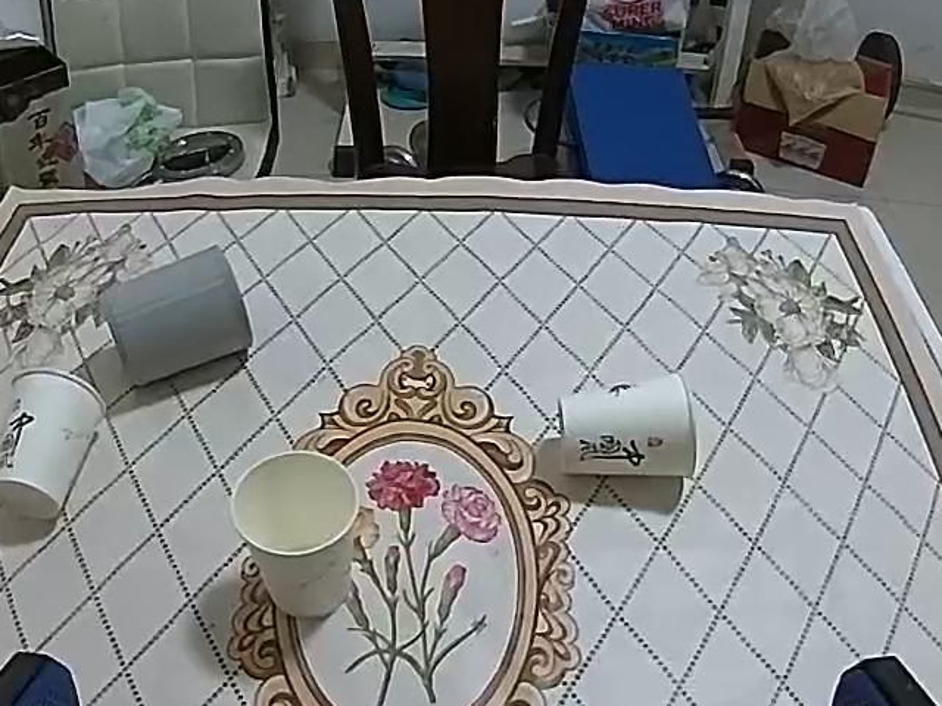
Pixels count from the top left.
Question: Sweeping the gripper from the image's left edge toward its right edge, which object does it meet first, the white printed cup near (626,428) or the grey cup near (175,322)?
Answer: the grey cup

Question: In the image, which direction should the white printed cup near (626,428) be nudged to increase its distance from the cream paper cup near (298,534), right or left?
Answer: right

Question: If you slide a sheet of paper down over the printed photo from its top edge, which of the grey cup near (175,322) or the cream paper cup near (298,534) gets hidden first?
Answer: the grey cup

